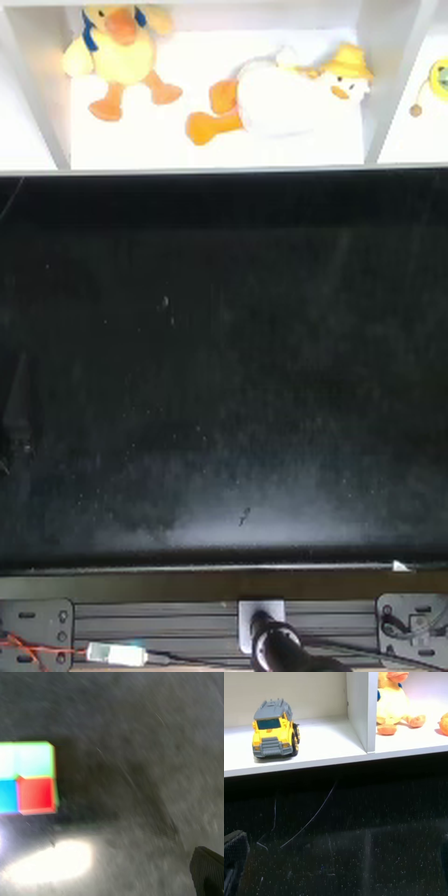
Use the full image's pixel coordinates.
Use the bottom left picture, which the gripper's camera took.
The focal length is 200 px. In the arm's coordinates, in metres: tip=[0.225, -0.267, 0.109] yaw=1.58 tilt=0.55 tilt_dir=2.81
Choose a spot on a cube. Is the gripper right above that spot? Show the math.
Cube: at (17, 778)
Going straight down, the gripper lands at: (74, 818)
Gap right in the picture ≈ -0.047 m
Gap up in the picture ≈ 0.035 m
Picture right, in the arm's axes = (cos(yaw), sin(yaw)) = (cos(1.58), sin(1.58)) = (-0.009, 1.000)
Picture up, in the arm's axes = (-sin(yaw), cos(yaw)) = (-1.000, -0.009)
Move = gap right · picture right + gap up · picture up = -0.047 · (-0.009, 1.000) + 0.035 · (-1.000, -0.009) = (-0.035, -0.047) m
New position = tip + move = (0.225, -0.267) + (-0.035, -0.047) = (0.190, -0.314) m
Length of the move = √((-0.035)² + (-0.047)²) = 0.059 m
Lined up (within 0.02 m)? 0.059 ≥ 0.02, so no
